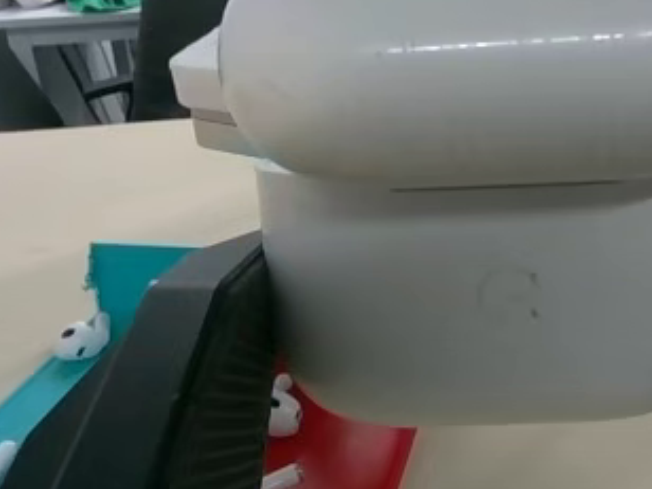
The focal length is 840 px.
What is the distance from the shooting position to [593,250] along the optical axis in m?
0.078

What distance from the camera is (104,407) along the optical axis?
0.069 m

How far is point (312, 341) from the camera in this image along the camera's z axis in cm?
9.2

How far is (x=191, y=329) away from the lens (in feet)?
0.251

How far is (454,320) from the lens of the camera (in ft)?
0.274

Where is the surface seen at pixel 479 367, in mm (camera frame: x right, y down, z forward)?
(16, 13, 85)

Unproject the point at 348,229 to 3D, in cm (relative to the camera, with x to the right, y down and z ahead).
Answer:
(0.2, -0.2, 8.4)

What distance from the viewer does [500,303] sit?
82 millimetres

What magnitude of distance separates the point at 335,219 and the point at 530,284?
0.067 ft

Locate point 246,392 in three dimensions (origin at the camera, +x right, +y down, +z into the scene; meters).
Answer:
(-0.008, 0.014, 0.084)

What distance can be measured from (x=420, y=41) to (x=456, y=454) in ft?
0.732

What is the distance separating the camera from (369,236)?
83 millimetres

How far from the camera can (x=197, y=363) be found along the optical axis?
0.237 feet

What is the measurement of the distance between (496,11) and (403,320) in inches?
1.26

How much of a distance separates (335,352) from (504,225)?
0.023m

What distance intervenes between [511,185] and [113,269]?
335 mm

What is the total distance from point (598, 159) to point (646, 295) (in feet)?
0.054

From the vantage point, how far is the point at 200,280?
8.5cm
